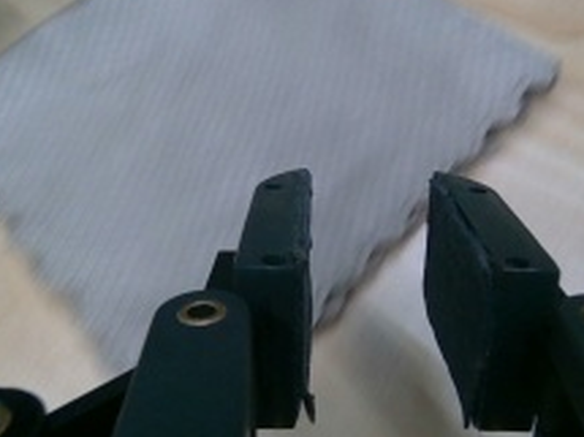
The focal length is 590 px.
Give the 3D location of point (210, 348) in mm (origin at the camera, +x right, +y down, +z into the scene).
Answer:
(-9, 14, 65)

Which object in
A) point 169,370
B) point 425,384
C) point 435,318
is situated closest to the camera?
point 169,370

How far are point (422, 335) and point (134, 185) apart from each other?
0.266ft

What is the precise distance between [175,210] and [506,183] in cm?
8.1

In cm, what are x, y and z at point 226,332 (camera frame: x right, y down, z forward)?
(-0.7, 1.3, 6.8)

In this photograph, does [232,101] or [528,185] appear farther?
[232,101]

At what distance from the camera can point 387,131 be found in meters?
0.150

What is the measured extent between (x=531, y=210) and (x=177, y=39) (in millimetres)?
113

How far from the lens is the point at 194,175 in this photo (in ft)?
0.501

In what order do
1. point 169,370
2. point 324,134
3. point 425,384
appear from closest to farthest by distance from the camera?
point 169,370, point 425,384, point 324,134

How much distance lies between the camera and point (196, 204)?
0.486ft

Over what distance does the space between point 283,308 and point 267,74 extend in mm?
106

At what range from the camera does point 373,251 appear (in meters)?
0.135

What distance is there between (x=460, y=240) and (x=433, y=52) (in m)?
0.095

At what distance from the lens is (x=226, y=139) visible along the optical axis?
0.157 metres

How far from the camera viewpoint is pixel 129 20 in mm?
187

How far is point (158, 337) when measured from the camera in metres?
0.067

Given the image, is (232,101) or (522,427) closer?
(522,427)

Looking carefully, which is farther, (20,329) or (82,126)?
(82,126)

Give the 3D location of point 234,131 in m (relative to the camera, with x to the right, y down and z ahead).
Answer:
(-0.015, -0.023, 0.158)

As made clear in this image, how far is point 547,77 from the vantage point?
153 millimetres

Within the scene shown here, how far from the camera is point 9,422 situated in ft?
0.199

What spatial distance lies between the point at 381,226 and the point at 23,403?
0.090 metres
